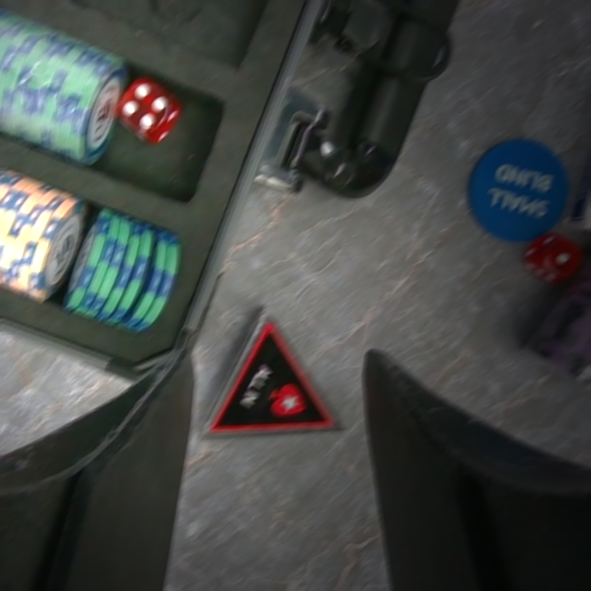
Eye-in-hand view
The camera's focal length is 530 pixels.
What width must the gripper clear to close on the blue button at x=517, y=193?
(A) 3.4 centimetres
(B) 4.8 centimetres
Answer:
(B)
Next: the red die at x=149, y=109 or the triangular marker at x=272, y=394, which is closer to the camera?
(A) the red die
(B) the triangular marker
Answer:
(A)
